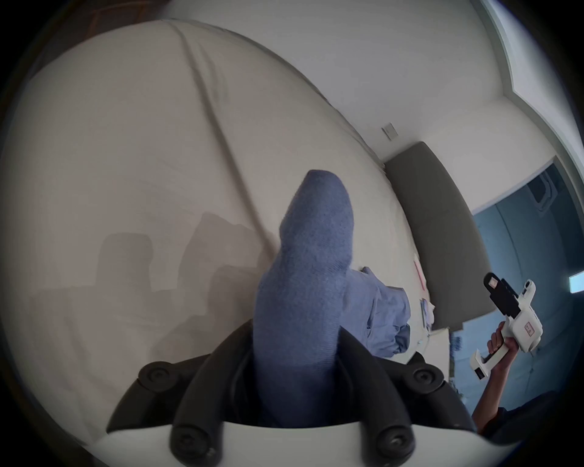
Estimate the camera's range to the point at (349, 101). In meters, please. 1.008 m.
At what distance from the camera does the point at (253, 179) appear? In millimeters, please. Close to 216 mm.
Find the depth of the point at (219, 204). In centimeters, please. About 16.9 cm from the camera.
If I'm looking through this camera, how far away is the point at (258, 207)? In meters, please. Estimated at 0.204 m.
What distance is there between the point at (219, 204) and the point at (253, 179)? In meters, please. Around 0.067 m, point to point.
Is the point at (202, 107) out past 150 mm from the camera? yes
